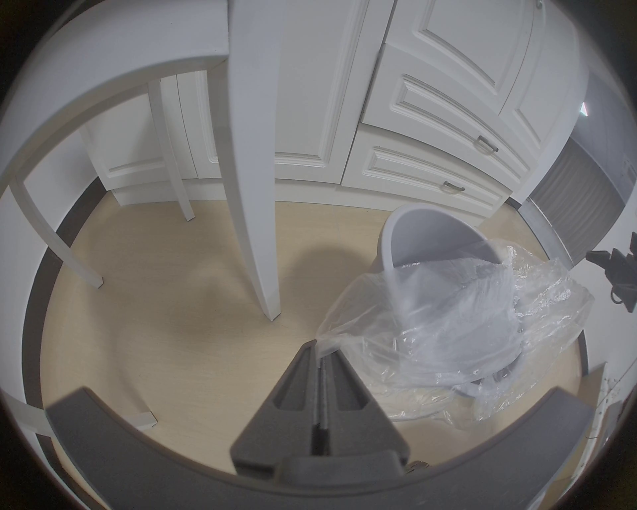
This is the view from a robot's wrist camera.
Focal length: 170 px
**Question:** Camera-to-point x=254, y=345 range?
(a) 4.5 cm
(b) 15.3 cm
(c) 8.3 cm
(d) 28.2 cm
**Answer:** d

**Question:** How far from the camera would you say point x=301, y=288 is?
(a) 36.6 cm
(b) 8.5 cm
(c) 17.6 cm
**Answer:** a

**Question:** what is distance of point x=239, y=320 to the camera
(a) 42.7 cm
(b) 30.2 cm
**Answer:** b

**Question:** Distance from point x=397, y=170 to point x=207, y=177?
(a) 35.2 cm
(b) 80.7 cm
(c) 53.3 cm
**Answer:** c

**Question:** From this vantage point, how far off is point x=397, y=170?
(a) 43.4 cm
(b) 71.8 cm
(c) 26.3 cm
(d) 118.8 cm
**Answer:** a

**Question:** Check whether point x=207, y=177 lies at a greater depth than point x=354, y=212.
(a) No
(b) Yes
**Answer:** a

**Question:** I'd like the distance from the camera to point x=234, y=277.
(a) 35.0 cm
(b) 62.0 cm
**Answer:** a

